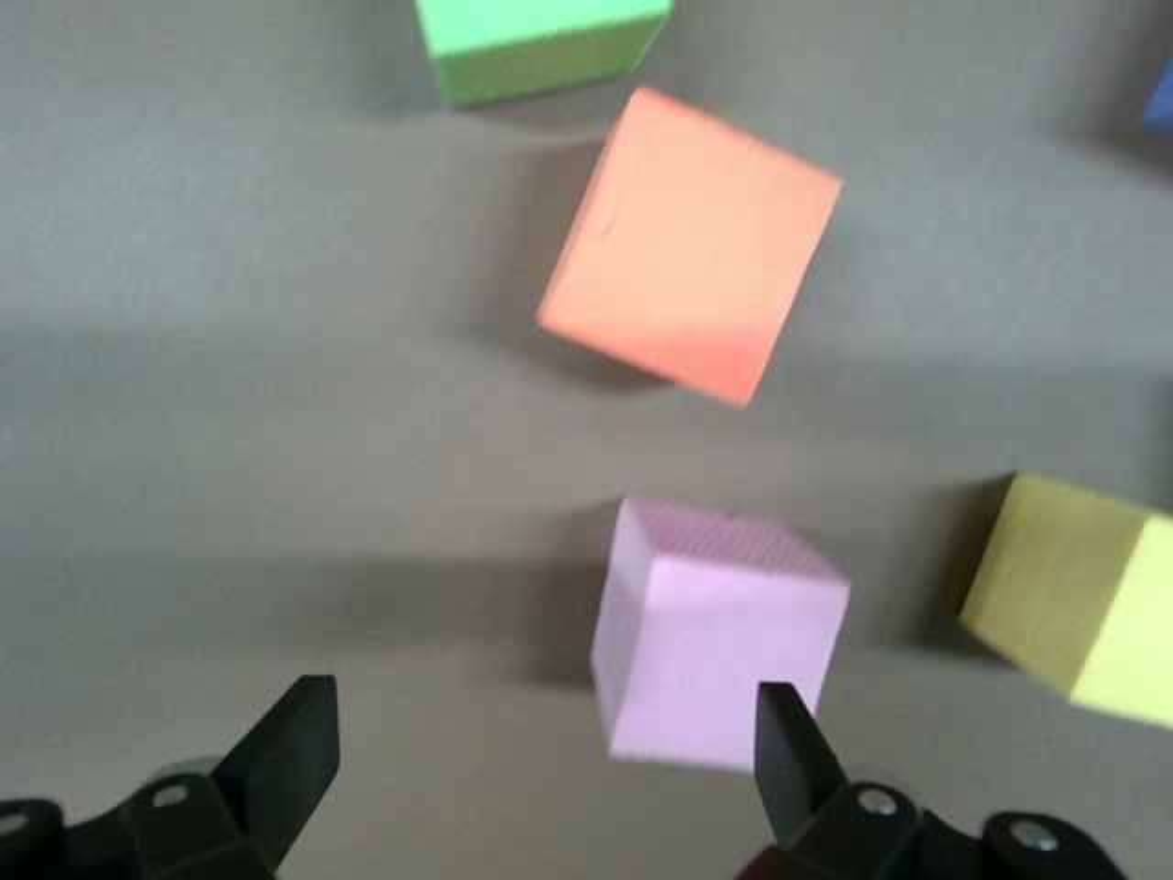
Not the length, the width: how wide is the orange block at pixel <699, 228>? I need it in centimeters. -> ~6.0 cm.
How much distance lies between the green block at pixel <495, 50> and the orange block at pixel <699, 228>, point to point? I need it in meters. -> ~0.067 m.
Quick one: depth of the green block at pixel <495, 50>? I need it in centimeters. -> ~17.5 cm.
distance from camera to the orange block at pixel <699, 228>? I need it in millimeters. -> ~181 mm.
